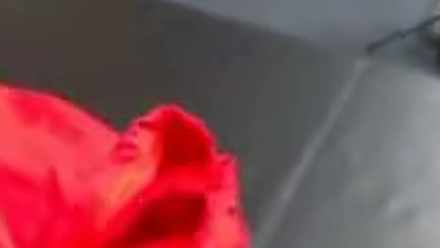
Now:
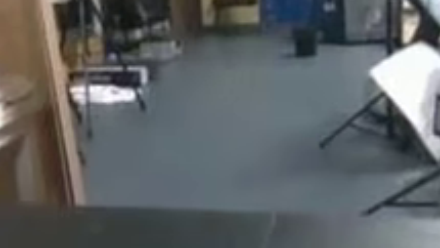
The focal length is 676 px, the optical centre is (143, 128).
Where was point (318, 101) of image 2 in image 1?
[373, 6]
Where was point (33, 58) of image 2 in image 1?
out of view
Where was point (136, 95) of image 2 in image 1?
out of view
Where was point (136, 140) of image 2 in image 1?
out of view
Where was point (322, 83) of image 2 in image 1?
out of view
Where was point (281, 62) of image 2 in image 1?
out of view
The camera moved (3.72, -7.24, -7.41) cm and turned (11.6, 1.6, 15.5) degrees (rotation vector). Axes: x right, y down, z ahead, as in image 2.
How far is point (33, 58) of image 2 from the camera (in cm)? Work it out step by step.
In image 1: out of view, so can't triangulate
Depth ≈ 161.0 cm
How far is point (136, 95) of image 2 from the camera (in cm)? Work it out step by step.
In image 1: out of view, so can't triangulate
Depth ≈ 490.4 cm
